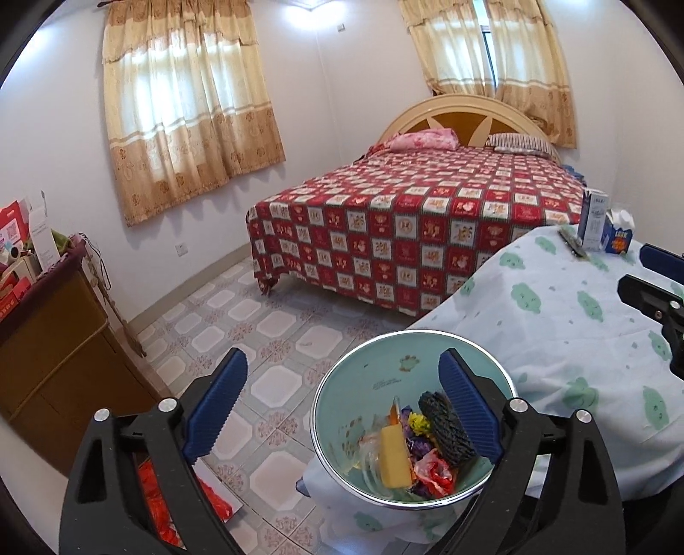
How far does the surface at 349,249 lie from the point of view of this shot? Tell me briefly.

Roughly 104.3cm.

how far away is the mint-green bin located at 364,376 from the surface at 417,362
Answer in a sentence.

That's roughly 7.7cm.

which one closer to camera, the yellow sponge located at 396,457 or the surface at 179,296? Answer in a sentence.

The yellow sponge located at 396,457 is the nearer one.

